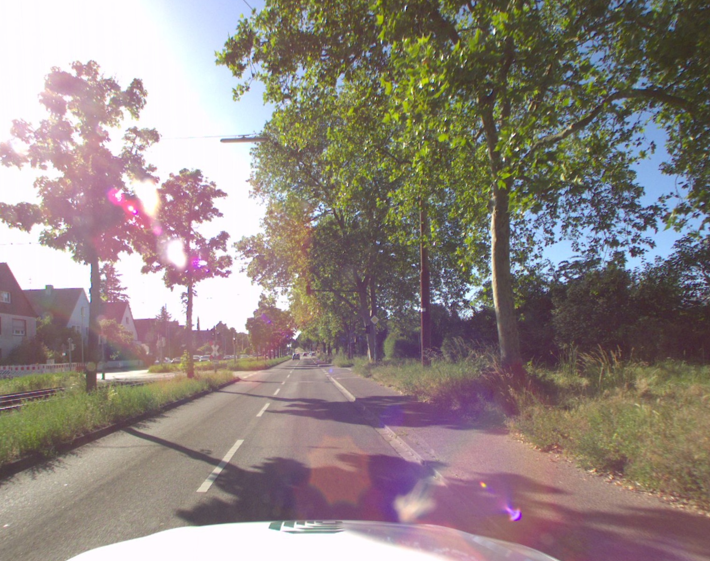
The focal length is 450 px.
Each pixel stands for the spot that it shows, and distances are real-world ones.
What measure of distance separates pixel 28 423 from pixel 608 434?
8.29m

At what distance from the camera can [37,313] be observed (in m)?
54.2

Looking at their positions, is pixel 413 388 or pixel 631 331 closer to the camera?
pixel 413 388

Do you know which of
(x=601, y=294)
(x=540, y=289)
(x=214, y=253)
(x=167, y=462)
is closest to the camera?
(x=167, y=462)

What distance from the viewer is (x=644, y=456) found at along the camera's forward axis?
4.59 metres

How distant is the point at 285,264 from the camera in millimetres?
27815

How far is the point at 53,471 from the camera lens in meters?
5.34

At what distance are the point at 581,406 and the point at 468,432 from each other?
1710 mm

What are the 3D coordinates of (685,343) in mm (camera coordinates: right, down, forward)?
(9544, 1933, 14461)

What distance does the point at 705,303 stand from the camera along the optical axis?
56.7ft

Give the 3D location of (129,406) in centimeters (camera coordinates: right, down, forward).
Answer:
(-532, 289, 976)

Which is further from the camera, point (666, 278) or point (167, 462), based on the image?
point (666, 278)

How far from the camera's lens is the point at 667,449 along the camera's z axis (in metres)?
4.45

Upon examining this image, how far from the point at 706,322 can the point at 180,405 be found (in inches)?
693

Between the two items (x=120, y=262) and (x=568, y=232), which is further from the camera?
(x=568, y=232)

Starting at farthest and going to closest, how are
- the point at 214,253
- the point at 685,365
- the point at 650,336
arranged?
the point at 214,253 > the point at 650,336 > the point at 685,365

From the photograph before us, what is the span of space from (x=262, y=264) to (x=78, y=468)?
24220 mm

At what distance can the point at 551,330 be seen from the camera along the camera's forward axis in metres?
19.1

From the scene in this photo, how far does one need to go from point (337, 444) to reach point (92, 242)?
7956mm

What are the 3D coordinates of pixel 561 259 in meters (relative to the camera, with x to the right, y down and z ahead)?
(7.82, -0.67, 18.95)

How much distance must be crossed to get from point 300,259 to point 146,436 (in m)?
19.4

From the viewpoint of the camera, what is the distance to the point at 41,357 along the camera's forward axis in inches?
1622

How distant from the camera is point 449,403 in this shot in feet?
36.0
